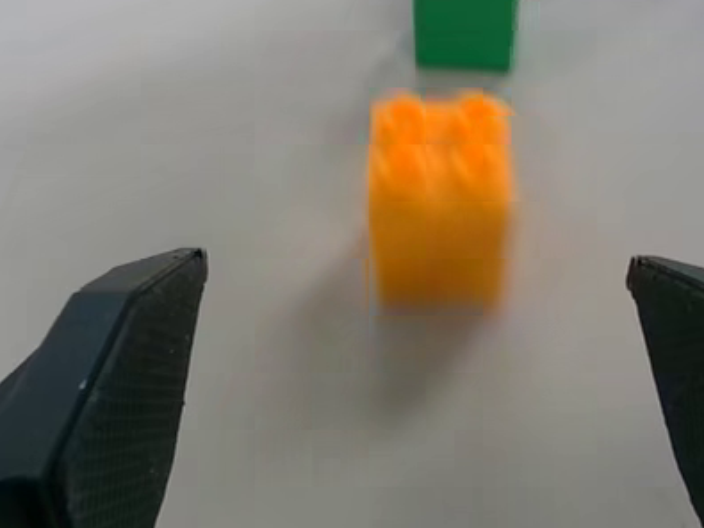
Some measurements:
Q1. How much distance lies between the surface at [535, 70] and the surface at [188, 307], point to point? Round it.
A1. It comes to 0.17 m.

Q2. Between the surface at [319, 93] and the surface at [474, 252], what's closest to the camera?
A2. The surface at [474, 252], by the look of it.

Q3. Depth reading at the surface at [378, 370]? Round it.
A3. Roughly 0.16 m.

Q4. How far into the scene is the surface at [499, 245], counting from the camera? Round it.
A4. Close to 0.16 m.

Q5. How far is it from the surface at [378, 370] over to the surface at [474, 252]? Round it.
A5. Looks like 0.04 m.

